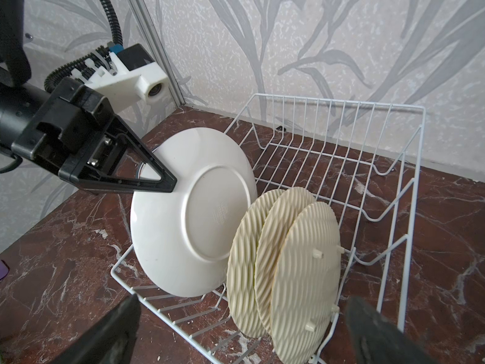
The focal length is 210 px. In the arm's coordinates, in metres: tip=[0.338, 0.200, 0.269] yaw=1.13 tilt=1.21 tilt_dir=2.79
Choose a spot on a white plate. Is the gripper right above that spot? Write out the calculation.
White plate: at (188, 217)
Going straight down, the gripper lands at: (274, 350)
Error right in the picture ≈ -0.075 m
Error up in the picture ≈ 0.100 m
Picture right, in the arm's axes = (cos(yaw), sin(yaw)) = (cos(1.13), sin(1.13)) = (0.427, 0.904)
Picture up, in the arm's axes = (-sin(yaw), cos(yaw)) = (-0.904, 0.427)
Move = error right × picture right + error up × picture up = -0.075 × (0.427, 0.904) + 0.100 × (-0.904, 0.427) = (-0.122, -0.025) m
Goal = tip + move = (0.338, 0.200) + (-0.122, -0.025) = (0.216, 0.175) m
Distance to move = √((-0.122)² + (-0.025)²) = 0.125 m
Lined up (within 0.02 m)? 0.125 ≥ 0.02, so no
